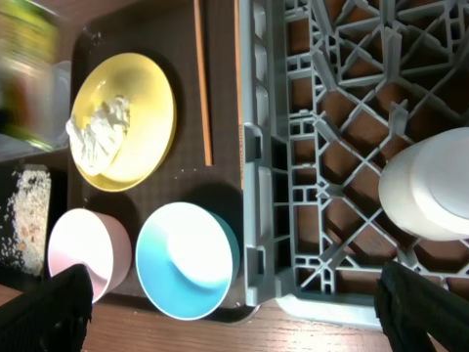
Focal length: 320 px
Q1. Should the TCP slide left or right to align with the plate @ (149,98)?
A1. left

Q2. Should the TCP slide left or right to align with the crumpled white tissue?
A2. left

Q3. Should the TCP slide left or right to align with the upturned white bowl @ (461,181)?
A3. right

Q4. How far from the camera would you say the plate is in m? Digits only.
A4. 0.415

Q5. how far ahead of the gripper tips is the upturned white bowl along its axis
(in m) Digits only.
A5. 0.076

